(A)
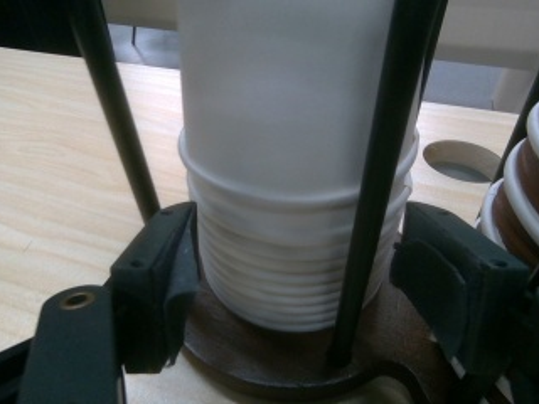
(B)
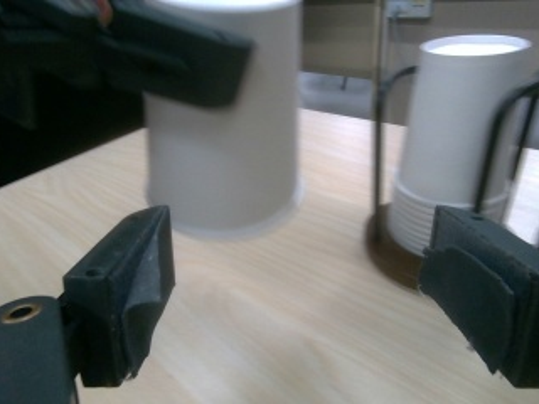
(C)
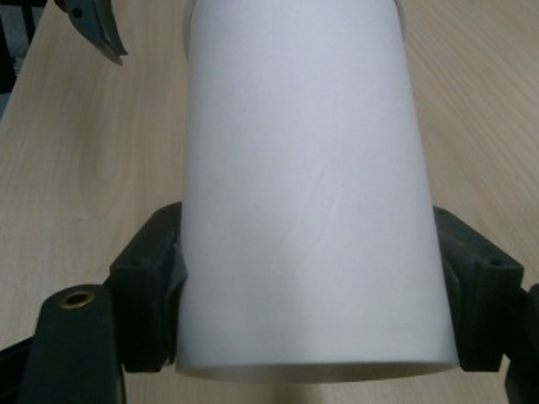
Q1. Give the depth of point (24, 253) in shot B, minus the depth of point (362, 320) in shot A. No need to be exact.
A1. 21 cm.

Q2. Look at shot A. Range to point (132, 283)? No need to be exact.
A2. Approximately 6 cm.

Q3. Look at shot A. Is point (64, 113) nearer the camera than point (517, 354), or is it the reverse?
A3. Point (517, 354).

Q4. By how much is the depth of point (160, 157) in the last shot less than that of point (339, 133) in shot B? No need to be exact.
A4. 28 cm.

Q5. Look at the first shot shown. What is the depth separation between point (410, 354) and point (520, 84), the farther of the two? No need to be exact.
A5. Approximately 117 cm.

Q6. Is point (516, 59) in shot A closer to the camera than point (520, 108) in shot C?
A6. No.

